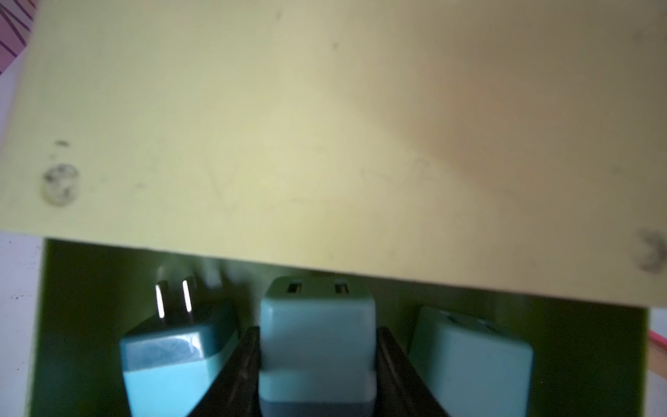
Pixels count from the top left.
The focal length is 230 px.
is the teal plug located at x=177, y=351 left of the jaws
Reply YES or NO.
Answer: YES
